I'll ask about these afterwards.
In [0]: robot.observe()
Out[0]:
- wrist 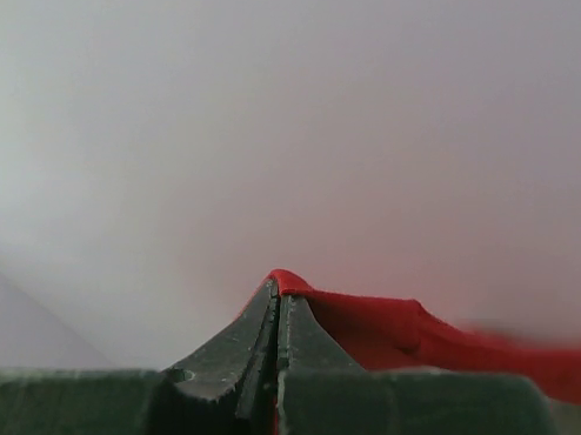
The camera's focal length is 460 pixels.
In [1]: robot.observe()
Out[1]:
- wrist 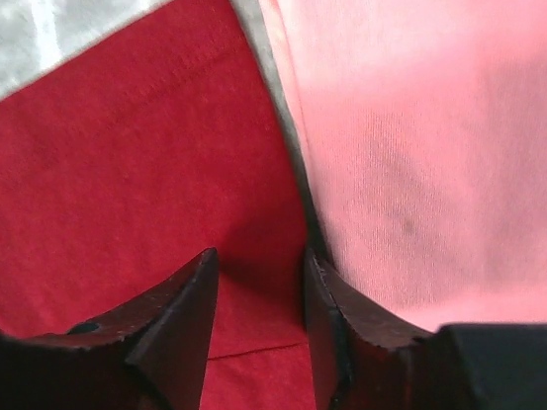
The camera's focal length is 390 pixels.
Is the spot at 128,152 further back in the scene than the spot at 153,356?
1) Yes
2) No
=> 1) Yes
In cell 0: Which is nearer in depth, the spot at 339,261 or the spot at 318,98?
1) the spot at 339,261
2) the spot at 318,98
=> 2) the spot at 318,98
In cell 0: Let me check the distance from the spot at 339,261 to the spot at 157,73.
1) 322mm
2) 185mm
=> 1) 322mm
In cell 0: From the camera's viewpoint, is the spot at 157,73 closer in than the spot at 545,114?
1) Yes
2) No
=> 2) No
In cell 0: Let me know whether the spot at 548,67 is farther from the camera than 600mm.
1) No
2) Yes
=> 1) No
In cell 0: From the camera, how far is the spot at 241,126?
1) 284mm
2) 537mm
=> 2) 537mm
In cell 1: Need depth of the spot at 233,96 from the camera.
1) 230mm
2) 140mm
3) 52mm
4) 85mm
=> 2) 140mm
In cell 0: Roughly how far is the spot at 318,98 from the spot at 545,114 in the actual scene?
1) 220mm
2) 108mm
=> 1) 220mm
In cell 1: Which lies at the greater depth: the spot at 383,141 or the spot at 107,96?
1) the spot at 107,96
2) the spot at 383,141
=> 1) the spot at 107,96
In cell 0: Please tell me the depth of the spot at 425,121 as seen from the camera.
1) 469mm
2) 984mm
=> 1) 469mm
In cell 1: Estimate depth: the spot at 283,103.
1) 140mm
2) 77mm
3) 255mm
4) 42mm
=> 1) 140mm
